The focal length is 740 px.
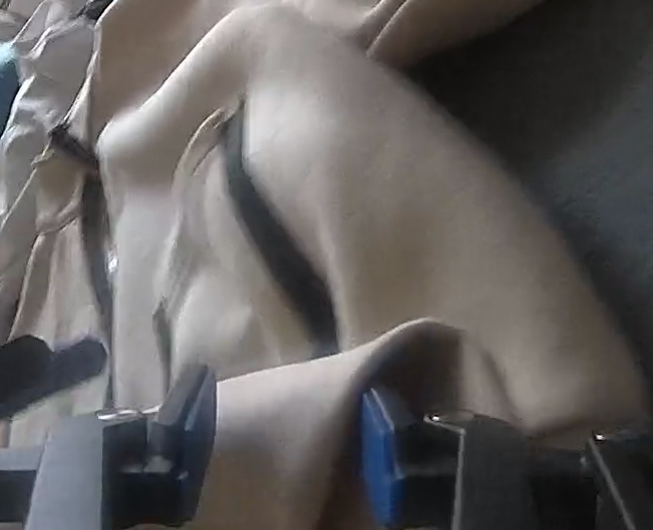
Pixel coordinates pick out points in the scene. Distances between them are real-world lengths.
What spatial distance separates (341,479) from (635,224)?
0.07 meters

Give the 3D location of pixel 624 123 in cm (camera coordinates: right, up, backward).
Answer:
(6.5, 2.9, -14.9)

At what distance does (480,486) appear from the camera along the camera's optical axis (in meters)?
0.08

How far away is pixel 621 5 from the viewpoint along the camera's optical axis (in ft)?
0.52

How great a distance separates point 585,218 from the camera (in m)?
0.15

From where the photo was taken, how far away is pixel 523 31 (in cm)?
18.8

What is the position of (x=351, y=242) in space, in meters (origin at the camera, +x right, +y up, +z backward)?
(0.005, 0.004, -0.142)

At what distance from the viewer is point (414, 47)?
7.56 inches

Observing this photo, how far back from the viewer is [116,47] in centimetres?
41.0

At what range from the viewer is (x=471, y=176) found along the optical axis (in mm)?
135

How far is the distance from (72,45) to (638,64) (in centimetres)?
58.7

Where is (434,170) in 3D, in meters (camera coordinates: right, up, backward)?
(0.021, 0.018, -0.139)

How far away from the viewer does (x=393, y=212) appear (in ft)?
0.46

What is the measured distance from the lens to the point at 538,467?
86mm

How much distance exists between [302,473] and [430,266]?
4.3 cm
